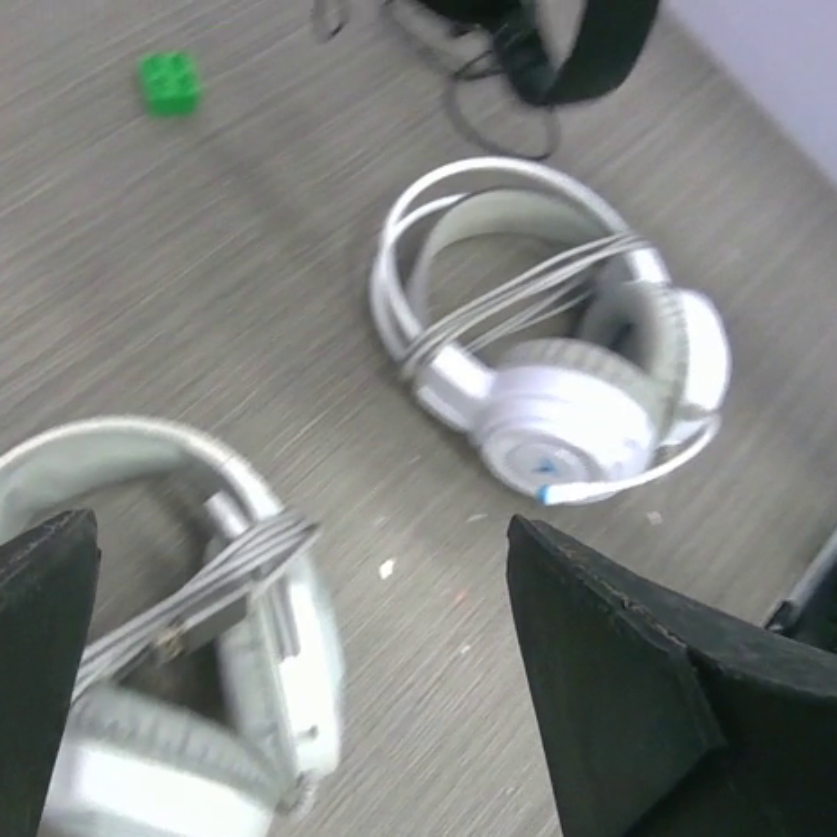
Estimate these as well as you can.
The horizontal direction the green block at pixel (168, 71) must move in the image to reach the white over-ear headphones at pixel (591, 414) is right.
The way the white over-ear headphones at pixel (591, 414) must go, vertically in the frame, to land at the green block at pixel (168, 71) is up.
